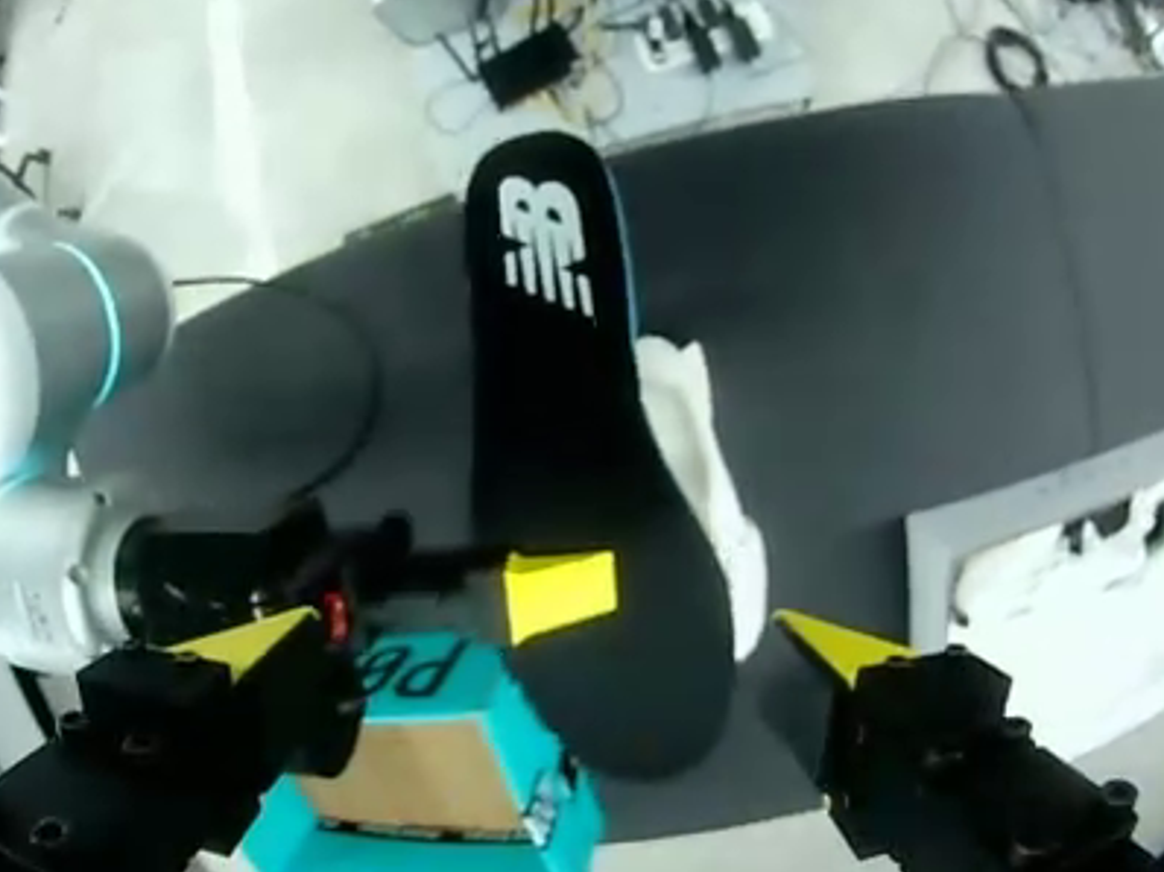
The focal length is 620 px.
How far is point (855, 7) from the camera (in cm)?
108.8
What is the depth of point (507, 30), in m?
1.121
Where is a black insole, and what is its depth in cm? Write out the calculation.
Pixel: (636, 683)
Endpoints: (472, 491), (652, 440)
Size in pixels = sqrt((652 - 472)**2 + (491 - 440)**2) = 187 px
Physical size ~ 6.5 cm
Distance = focal length * physical size / size in pixels = 620 * 6.5 / 187 = 21.6 cm
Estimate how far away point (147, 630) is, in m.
0.183
